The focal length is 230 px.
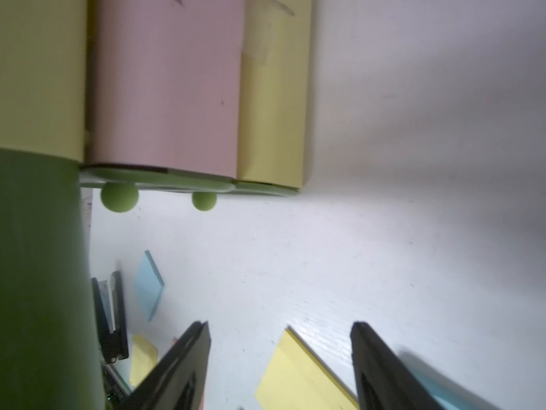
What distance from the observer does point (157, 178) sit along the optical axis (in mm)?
101

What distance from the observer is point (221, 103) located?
0.388ft

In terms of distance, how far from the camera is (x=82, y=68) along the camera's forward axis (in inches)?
3.26

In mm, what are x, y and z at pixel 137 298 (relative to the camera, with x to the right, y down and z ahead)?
(-236, 152, 404)

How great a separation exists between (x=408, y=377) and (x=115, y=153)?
0.124 meters

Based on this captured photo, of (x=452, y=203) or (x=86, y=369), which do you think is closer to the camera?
(x=86, y=369)

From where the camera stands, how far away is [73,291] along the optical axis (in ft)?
0.262

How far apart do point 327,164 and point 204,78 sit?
0.379 ft

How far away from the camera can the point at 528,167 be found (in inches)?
4.74

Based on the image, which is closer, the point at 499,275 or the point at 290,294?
the point at 499,275

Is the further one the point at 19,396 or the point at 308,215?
the point at 308,215

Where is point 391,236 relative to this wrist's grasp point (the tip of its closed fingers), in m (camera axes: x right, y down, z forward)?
(0.082, -0.030, 0.064)

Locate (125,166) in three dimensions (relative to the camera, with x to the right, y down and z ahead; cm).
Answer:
(-6.0, -1.5, 9.5)

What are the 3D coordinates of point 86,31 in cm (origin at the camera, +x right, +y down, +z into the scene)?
(-6.9, -6.0, 8.5)

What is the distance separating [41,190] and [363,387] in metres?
0.127

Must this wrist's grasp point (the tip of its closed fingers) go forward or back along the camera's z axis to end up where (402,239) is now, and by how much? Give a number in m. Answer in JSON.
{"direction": "forward", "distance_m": 0.060}

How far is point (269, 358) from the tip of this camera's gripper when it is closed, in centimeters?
15.4

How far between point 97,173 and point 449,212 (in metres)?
0.186

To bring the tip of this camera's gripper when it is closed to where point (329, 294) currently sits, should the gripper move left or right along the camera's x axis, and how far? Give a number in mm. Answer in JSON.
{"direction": "right", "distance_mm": 45}

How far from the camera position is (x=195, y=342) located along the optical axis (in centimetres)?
8.4

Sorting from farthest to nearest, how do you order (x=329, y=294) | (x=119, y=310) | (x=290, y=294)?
(x=119, y=310)
(x=290, y=294)
(x=329, y=294)

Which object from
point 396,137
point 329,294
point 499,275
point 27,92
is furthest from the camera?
point 329,294

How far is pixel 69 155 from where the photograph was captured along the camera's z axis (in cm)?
7.8

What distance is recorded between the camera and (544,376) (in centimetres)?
11.5

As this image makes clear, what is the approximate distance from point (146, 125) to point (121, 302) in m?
0.467

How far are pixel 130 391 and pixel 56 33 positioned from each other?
52.7cm

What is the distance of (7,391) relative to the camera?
65 millimetres
